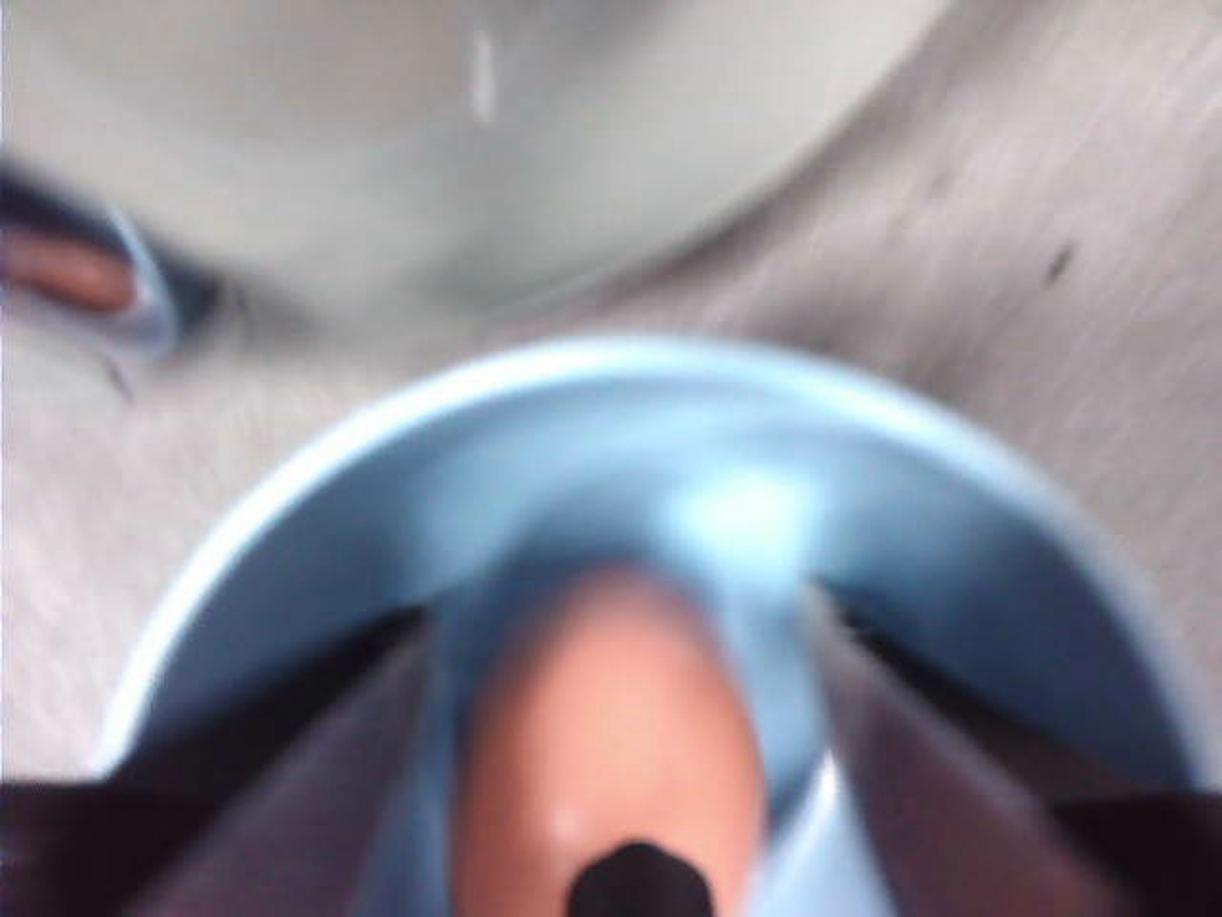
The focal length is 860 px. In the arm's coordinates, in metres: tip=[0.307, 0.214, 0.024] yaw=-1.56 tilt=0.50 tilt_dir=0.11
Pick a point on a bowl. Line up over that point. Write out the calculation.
Bowl: pixel (308, 574)
Going straight down, the gripper lands at: (625, 622)
Offset right in the picture ≈ -0.037 m
Offset up in the picture ≈ 0.007 m
Picture right, in the arm's axes = (cos(yaw), sin(yaw)) = (cos(-1.56), sin(-1.56)) = (0.011, -1.000)
Picture up, in the arm's axes = (-sin(yaw), cos(yaw)) = (1.000, 0.011)
Move = offset right × picture right + offset up × picture up = -0.037 × (0.011, -1.000) + 0.007 × (1.000, 0.011) = (0.007, 0.037) m
Goal = tip + move = (0.307, 0.214) + (0.007, 0.037) = (0.314, 0.251) m
Distance to move = √(0.007² + 0.037²) = 0.038 m
Lined up to begin with (within 0.02 m)? 0.038 ≥ 0.02, so no
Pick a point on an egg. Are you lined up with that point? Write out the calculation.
Egg: pixel (608, 744)
Going straight down, the gripper lands at: (625, 622)
Offset right in the picture ≈ 0.000 m
Offset up in the picture ≈ -0.013 m
Picture right, in the arm's axes = (cos(yaw), sin(yaw)) = (cos(-1.56), sin(-1.56)) = (0.011, -1.000)
Picture up, in the arm's axes = (-sin(yaw), cos(yaw)) = (1.000, 0.011)
Move = offset right × picture right + offset up × picture up = 0.000 × (0.011, -1.000) + (-0.013) × (1.000, 0.011) = (-0.013, 0.000) m
Goal = tip + move = (0.307, 0.214) + (-0.013, 0.000) = (0.294, 0.214) m
Distance to move = √((-0.013)² + 0.000²) = 0.013 m
Lined up (within 0.02 m)? 0.013 < 0.02, so yes
